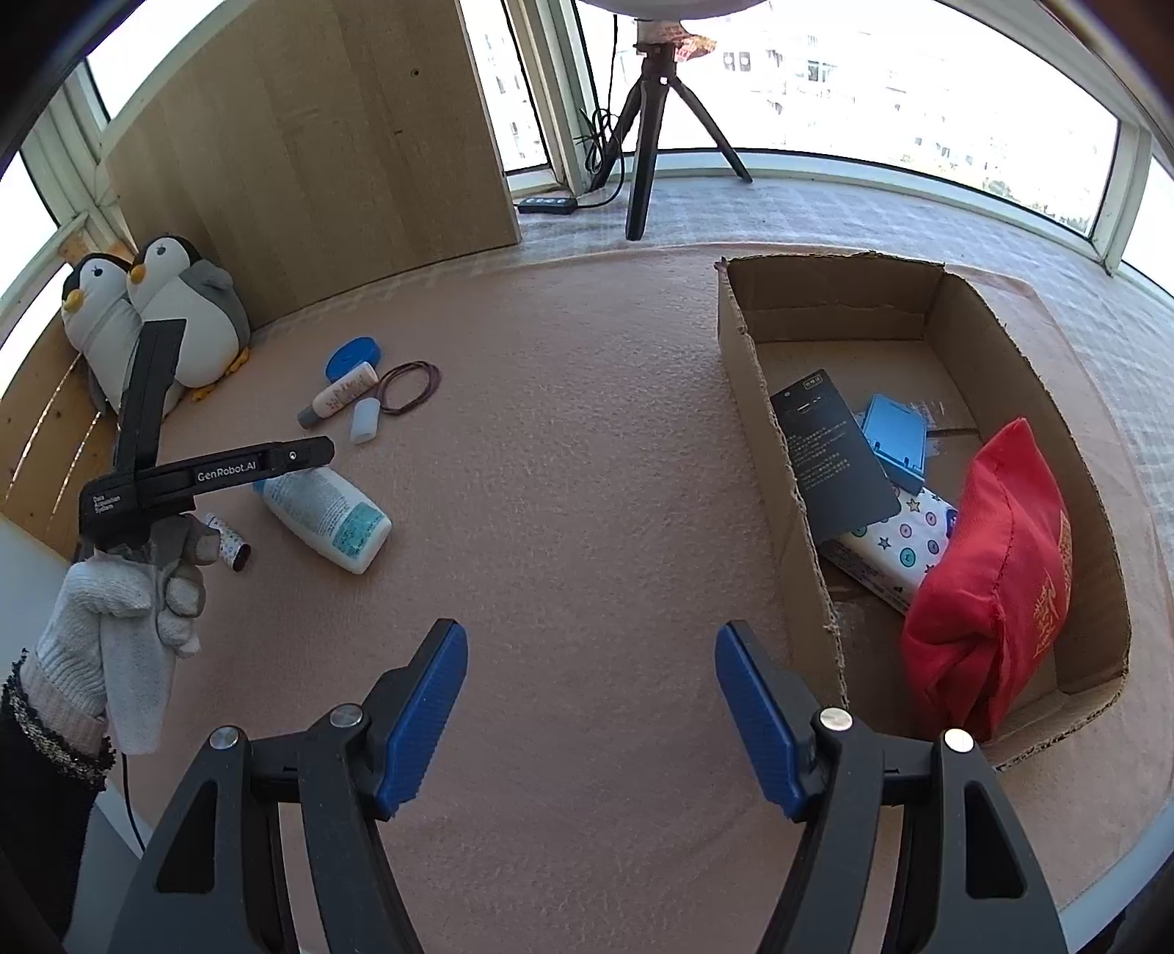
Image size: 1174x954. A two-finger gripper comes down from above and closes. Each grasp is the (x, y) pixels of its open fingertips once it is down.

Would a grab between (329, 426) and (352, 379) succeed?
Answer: No

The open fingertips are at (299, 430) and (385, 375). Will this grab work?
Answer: Yes

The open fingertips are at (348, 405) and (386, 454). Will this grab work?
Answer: No

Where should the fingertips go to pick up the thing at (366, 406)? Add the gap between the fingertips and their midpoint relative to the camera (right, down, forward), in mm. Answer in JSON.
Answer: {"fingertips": [[355, 458], [379, 393]], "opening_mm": 58, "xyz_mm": [-157, -61, 291]}

